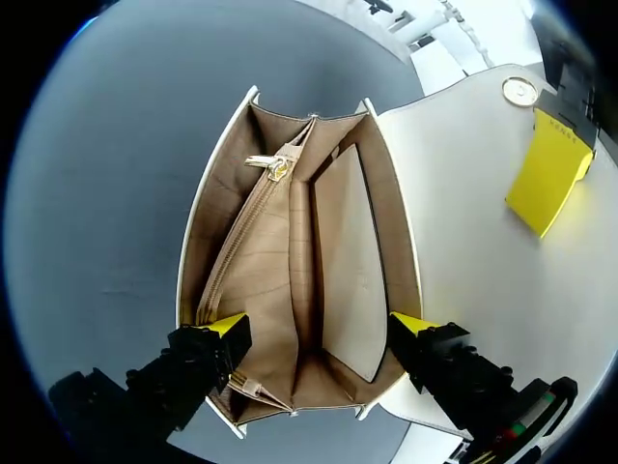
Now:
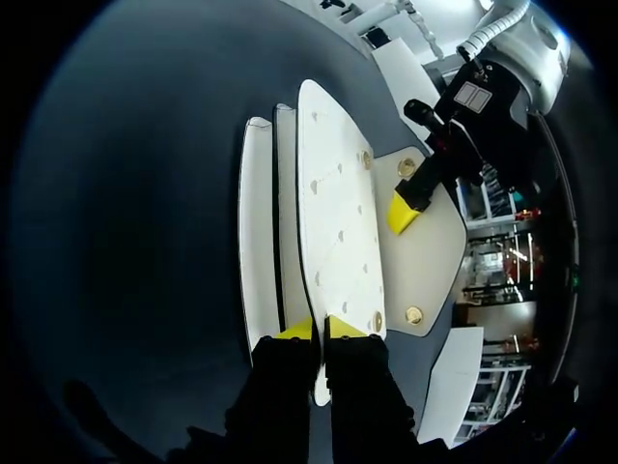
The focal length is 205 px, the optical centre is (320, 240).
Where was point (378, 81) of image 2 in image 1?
[409, 82]
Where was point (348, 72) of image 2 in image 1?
[365, 69]
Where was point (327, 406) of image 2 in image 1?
hidden
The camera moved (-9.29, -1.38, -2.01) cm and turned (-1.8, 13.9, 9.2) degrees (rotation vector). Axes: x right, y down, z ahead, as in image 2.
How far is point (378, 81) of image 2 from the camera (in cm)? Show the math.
Same point in image 1: (409, 82)
Lens distortion: too large to triangulate
Depth: about 43.2 cm
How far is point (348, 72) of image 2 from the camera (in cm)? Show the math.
Same point in image 1: (365, 69)
Lens distortion: too large to triangulate
Depth: about 30.9 cm
